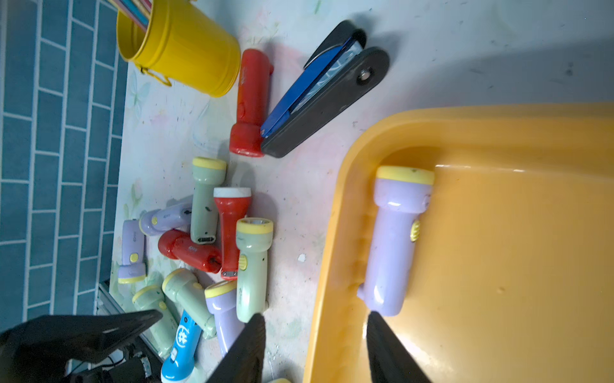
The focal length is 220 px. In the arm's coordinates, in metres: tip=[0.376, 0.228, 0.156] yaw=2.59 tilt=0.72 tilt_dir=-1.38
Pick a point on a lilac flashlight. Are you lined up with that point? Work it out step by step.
Lilac flashlight: at (395, 239)
Going straight down, the gripper lands at: (374, 265)
Error right in the image ≈ 0.018 m
Error up in the image ≈ 0.023 m
Image right, in the arm's axes = (cos(yaw), sin(yaw)) = (cos(2.59), sin(2.59)) = (-0.852, 0.524)
Image up, in the arm's axes = (-sin(yaw), cos(yaw)) = (-0.524, -0.852)
Move = error right × image right + error up × image up = 0.018 × (-0.852, 0.524) + 0.023 × (-0.524, -0.852) = (-0.027, -0.010) m
Goal = tip + move = (0.376, 0.228) + (-0.027, -0.010) = (0.349, 0.218) m
Distance to move = √((-0.027)² + (-0.010)²) = 0.029 m
Lined up (within 0.02 m)? 0.029 ≥ 0.02, so no
